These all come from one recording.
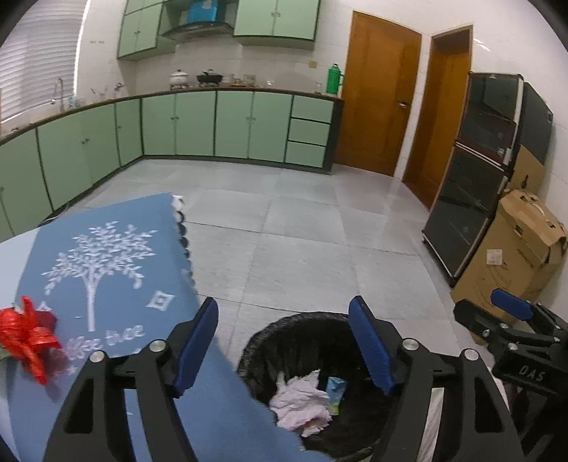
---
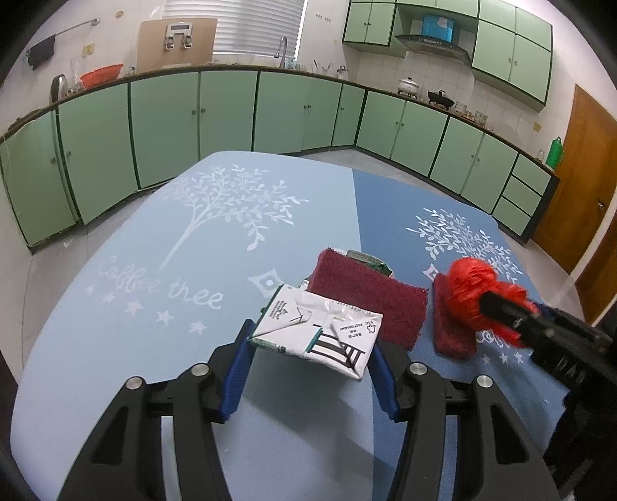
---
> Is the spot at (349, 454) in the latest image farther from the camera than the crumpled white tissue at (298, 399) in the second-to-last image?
No.
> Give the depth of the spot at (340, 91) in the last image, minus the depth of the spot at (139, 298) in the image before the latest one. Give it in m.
1.55
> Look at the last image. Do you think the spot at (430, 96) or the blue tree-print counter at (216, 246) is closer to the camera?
blue tree-print counter at (216, 246)
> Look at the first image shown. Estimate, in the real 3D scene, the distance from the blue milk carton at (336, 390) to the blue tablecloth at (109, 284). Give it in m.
0.57
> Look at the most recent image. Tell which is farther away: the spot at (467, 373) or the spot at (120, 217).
spot at (120, 217)
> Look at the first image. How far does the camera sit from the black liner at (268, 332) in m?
0.43
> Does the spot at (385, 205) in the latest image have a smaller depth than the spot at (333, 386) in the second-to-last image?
Yes.
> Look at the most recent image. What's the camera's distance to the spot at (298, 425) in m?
0.11
